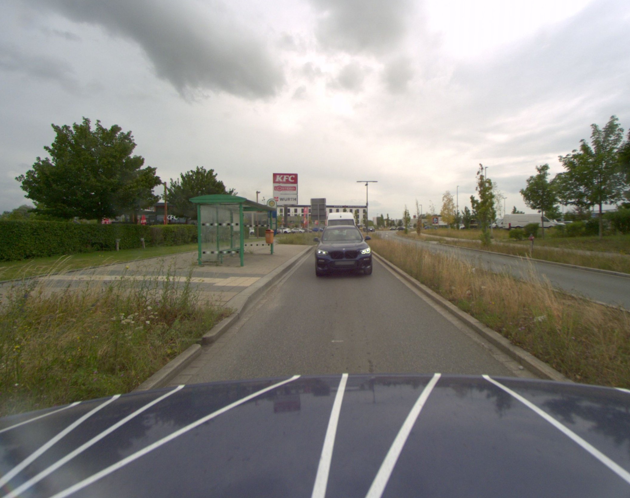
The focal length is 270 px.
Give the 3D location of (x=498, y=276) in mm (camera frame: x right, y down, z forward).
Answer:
(5779, 870, 7932)

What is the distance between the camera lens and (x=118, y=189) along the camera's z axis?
45.1 feet

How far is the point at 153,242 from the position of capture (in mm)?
17844

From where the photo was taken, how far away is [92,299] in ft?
13.5

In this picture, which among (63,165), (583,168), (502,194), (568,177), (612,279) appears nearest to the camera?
(612,279)

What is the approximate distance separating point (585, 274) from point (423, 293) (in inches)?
303

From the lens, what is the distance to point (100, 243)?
14316 millimetres

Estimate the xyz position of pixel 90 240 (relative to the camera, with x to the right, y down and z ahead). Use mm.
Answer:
(-10088, -417, 13801)

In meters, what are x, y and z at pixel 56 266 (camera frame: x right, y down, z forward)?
(-8.67, 0.56, 10.48)

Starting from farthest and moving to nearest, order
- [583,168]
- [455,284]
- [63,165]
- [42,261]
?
[583,168]
[63,165]
[42,261]
[455,284]

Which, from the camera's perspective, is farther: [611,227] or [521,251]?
[611,227]

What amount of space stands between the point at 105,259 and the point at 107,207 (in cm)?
351

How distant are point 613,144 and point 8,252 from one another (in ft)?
100

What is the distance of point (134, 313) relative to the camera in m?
4.53

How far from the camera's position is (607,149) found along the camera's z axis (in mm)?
15579

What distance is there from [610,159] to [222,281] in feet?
76.4

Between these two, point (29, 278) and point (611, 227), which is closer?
point (29, 278)

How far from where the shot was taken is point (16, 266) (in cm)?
1051

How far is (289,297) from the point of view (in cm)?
711

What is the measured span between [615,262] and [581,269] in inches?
40.5

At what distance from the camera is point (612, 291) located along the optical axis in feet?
21.0

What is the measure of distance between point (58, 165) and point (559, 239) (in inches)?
1277
